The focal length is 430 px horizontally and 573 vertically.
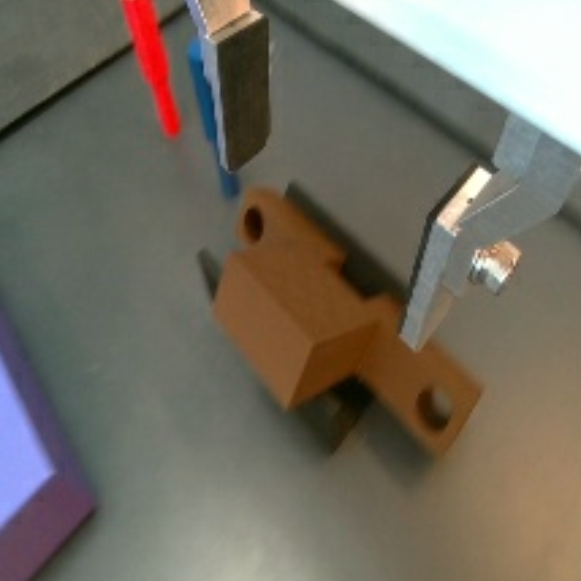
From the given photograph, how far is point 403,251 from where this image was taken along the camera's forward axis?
1.071 ft

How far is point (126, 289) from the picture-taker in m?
0.331

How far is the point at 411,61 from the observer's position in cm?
39.2

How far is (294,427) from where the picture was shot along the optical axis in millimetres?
272

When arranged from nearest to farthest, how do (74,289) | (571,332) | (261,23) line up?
(261,23), (571,332), (74,289)

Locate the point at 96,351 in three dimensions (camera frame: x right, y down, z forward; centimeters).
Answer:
(-14.1, 3.3, 30.8)

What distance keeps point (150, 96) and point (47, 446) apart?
29.4 cm

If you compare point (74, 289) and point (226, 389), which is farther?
point (74, 289)

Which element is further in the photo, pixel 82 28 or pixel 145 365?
pixel 82 28

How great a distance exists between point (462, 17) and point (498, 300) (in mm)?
265

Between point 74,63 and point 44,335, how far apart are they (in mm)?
240

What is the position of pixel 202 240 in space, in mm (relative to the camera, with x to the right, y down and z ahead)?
(-71, -30, 346)

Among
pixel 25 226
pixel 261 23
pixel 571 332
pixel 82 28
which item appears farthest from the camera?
pixel 82 28

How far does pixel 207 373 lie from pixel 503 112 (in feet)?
0.929

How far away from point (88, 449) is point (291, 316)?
16.8 centimetres

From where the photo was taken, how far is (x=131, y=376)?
297 millimetres

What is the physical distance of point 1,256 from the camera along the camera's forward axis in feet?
1.165

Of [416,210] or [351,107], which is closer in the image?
[416,210]

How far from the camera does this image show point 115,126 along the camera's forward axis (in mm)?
418

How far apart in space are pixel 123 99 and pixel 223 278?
291 millimetres

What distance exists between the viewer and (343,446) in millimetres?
264

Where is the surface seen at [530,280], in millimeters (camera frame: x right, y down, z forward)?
(175, -5, 306)

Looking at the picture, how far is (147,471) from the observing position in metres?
0.266
